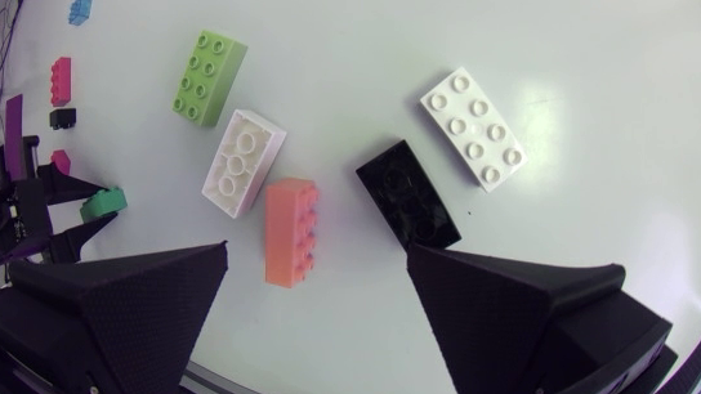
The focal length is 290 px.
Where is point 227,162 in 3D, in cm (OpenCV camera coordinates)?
(-7.9, -2.2, 17.7)

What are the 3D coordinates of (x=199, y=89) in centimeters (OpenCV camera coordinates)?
(-10.0, -7.1, 16.7)

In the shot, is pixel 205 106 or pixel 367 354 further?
pixel 367 354

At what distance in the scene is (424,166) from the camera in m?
0.170

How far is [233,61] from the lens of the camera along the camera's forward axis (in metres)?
0.168

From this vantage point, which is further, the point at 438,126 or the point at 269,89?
the point at 269,89

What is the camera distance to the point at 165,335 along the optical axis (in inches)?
2.46

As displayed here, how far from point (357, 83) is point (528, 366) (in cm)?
16.2

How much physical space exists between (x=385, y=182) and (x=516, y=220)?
90mm

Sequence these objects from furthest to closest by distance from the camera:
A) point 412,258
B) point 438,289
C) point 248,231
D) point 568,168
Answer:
point 248,231, point 568,168, point 412,258, point 438,289

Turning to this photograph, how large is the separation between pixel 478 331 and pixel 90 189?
32.4 centimetres

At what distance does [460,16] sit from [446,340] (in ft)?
0.553

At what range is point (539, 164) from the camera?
15.4 cm

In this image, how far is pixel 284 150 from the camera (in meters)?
0.185

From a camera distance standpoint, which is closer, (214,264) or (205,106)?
(214,264)

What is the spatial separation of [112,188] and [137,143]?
6.5 centimetres

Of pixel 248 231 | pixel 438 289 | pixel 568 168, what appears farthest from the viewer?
pixel 248 231

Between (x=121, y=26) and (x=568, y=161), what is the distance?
0.403 m

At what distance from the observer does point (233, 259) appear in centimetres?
21.4

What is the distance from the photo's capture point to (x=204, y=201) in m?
0.208

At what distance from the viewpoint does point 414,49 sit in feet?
0.507

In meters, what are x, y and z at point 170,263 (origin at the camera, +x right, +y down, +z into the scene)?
(-0.048, 0.019, 0.067)

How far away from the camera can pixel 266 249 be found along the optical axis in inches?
6.65
